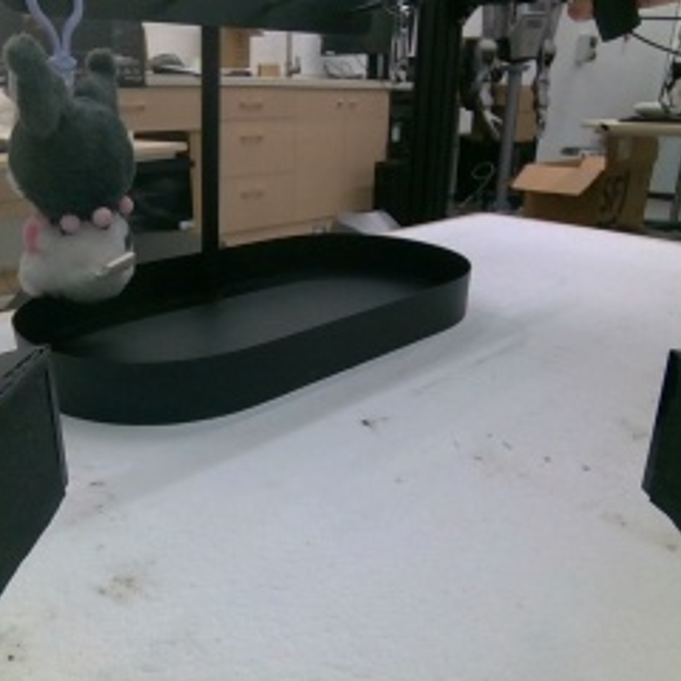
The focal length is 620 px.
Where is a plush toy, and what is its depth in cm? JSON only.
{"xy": [69, 148], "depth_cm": 28.7}
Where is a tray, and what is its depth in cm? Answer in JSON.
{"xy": [236, 322], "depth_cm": 38.2}
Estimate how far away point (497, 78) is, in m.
3.504
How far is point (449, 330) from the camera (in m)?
0.370
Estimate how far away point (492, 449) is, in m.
0.245
